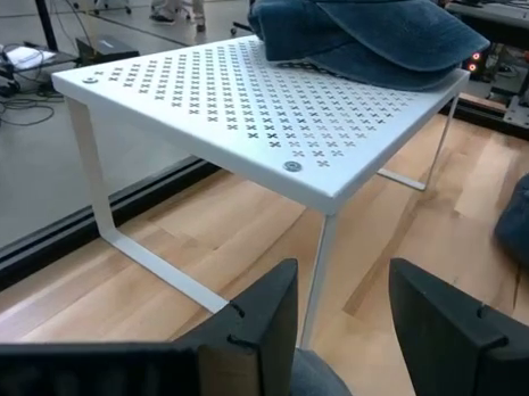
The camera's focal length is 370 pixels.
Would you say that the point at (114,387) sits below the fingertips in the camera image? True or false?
True

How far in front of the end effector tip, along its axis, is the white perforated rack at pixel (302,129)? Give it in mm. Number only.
134

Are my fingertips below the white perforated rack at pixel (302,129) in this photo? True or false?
True

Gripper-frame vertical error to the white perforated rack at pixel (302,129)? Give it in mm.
up 24

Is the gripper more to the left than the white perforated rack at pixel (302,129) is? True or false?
False

